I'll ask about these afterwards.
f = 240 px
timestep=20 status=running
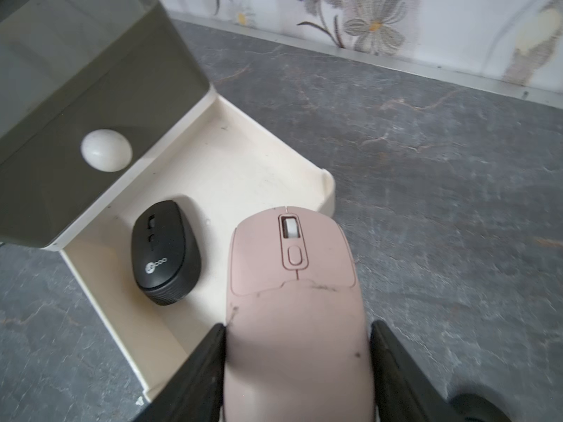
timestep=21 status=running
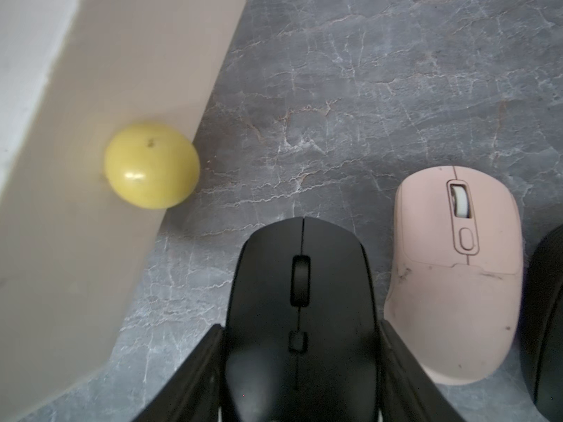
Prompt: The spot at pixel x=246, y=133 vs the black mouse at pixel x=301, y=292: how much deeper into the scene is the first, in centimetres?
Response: 9.8

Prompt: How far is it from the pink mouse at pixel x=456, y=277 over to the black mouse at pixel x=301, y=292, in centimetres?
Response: 7.5

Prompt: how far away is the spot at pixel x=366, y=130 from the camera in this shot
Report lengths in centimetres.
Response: 16.1

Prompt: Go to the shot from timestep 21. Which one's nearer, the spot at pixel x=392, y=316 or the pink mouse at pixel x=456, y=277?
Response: pink mouse at pixel x=456, y=277

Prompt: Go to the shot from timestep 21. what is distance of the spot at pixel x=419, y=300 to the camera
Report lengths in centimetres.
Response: 11.3

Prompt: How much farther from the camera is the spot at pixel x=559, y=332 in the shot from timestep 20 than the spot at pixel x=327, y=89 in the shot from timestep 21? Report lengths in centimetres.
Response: 4.2

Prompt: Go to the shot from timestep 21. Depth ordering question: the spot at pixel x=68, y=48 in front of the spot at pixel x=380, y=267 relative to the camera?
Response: Yes

